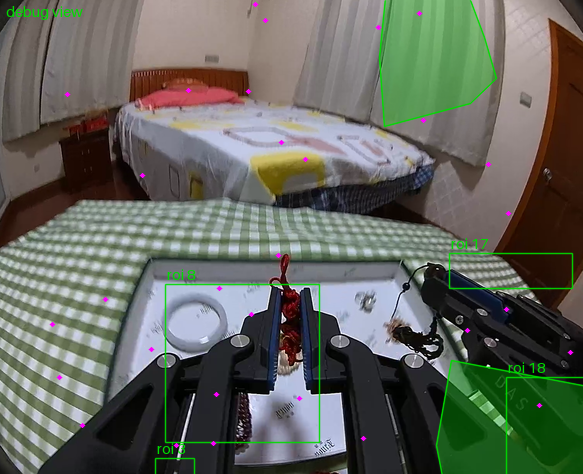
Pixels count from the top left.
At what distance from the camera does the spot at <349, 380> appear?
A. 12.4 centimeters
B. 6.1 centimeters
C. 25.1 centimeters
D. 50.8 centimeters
B.
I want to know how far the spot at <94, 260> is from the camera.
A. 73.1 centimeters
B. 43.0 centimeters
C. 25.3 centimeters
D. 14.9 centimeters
C.
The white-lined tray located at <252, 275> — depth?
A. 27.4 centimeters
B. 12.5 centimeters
A.
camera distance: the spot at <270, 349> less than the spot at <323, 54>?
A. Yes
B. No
A.
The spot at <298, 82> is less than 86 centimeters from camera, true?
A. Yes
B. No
B.
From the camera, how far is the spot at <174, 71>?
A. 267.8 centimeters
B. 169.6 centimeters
B.
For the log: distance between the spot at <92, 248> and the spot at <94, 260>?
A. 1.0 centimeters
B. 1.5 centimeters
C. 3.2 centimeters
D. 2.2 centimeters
C.
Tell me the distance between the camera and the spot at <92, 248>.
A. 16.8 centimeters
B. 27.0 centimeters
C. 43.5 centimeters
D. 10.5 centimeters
B.
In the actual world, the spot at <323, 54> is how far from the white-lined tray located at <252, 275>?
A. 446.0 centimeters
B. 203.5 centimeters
B.
